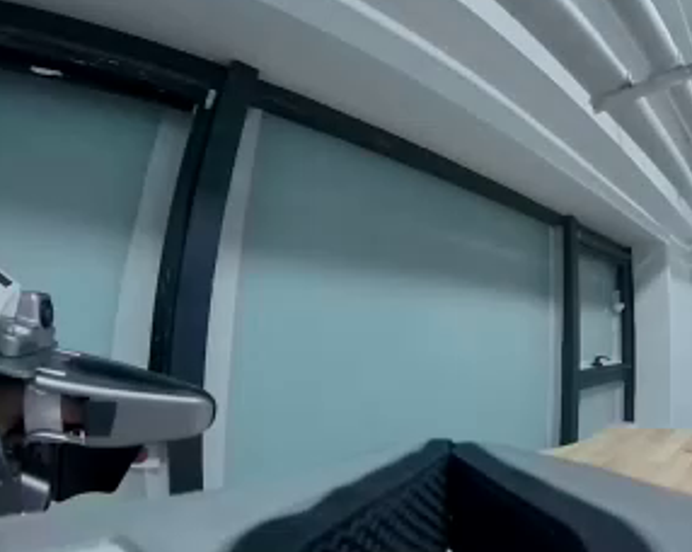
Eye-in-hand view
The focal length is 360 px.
(1) For this image, is the camera closer to the surface at 356,165 or not, when compared with the surface at 584,461? (Y/N)
Solution: N
(2) Find the distance between the surface at 439,8 and the camera. Round it.
Solution: 89cm
(3) Is the surface at 298,354 nearer the camera than the surface at 414,381, or is it the reverse?
Solution: The surface at 298,354
(4) the depth at the surface at 673,374? Round it.
Solution: 178cm
(5) Checking: how far is the surface at 325,214 from my camera right now? Round it.
Solution: 117cm
